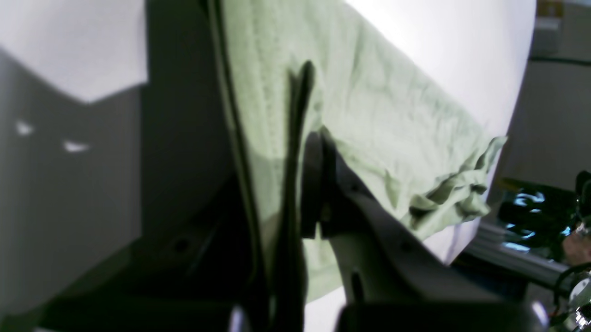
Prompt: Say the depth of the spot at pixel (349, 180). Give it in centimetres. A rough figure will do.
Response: 9 centimetres

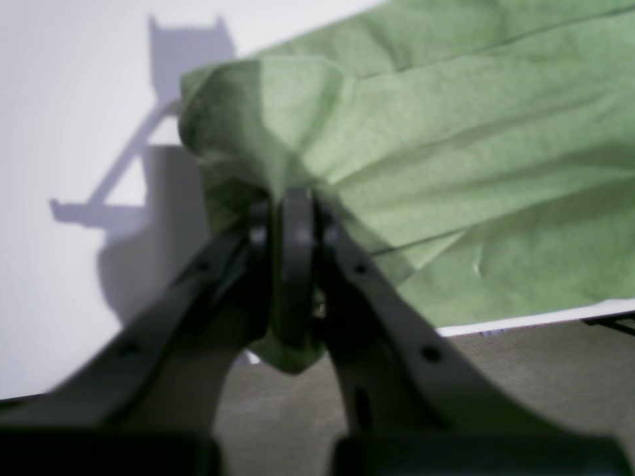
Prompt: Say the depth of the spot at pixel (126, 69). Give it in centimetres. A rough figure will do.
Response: 18 centimetres

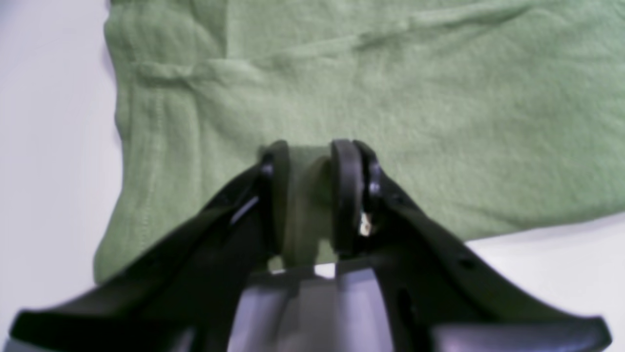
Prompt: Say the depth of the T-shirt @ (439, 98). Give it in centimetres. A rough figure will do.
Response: 14 centimetres

